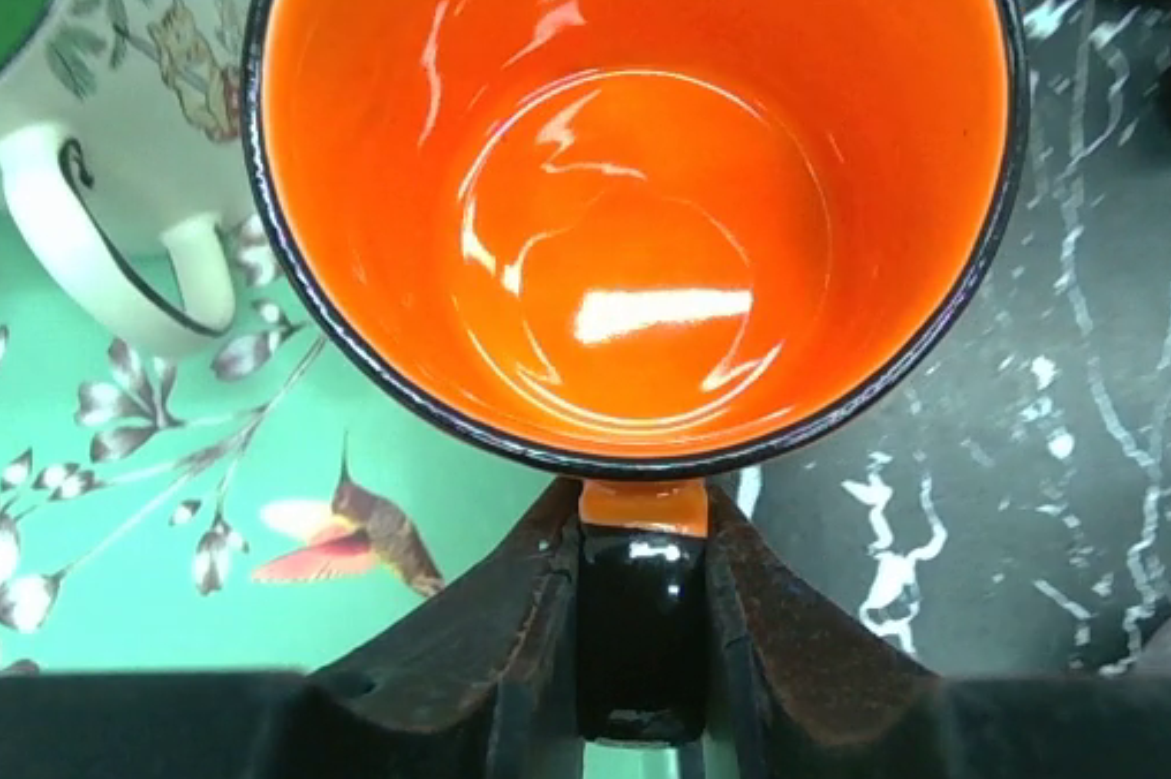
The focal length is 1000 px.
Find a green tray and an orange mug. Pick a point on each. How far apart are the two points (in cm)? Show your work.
Green tray: pixel (12, 496), depth ≈ 32.0 cm
Orange mug: pixel (637, 81), depth ≈ 15.3 cm
Gap across the image ≈ 22.2 cm
Depth gap = 32.0 - 15.3 = 16.7 cm
Distance = √(gap across the image² + depth gap²) = √(22.2² + 16.7²) = 27.8 cm
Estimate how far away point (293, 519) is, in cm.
30.9
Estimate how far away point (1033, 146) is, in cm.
30.1
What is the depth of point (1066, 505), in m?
0.288
